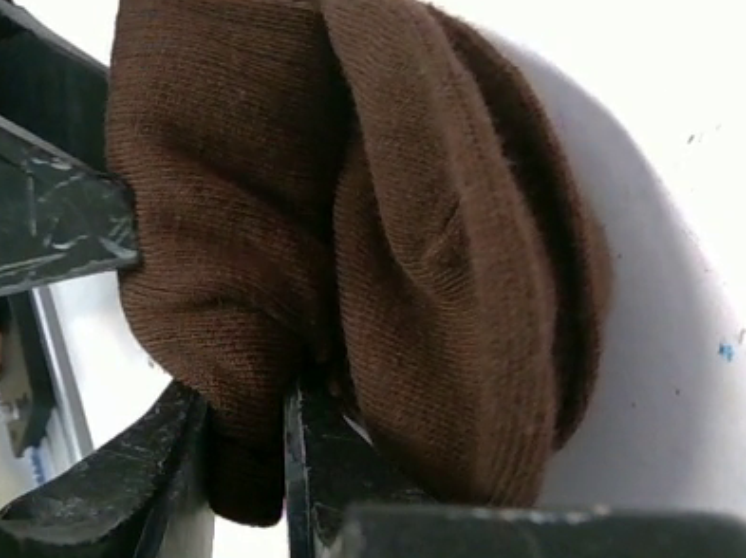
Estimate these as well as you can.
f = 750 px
Find the depth of the sock at (391, 204). Answer in inches. No need to be exact.
4 inches
Check whether the sock at (391, 204) lies right of the TCP.
A) Yes
B) No
A
